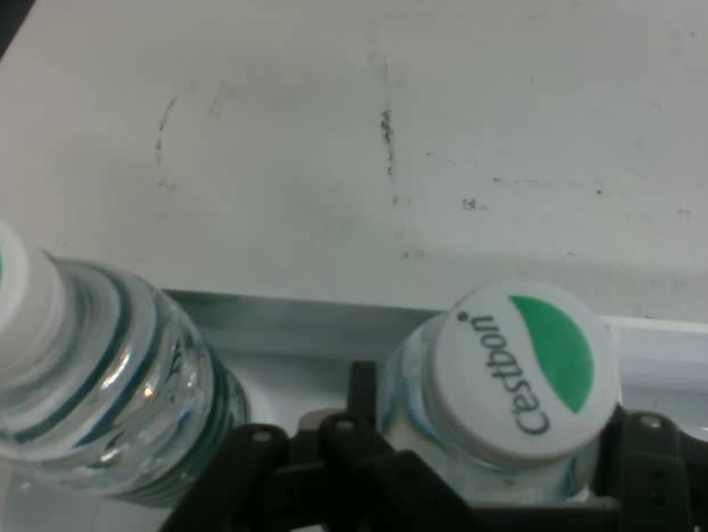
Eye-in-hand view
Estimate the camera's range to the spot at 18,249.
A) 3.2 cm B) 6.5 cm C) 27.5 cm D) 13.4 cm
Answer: D)
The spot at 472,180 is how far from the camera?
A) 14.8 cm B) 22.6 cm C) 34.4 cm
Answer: C)
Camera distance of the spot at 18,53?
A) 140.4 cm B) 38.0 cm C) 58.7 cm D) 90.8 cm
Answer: B)
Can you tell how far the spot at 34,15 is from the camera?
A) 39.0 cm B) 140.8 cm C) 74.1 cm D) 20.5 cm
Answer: A)
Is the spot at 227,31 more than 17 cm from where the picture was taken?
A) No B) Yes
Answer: B)
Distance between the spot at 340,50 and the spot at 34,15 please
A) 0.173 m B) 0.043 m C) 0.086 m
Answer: A)
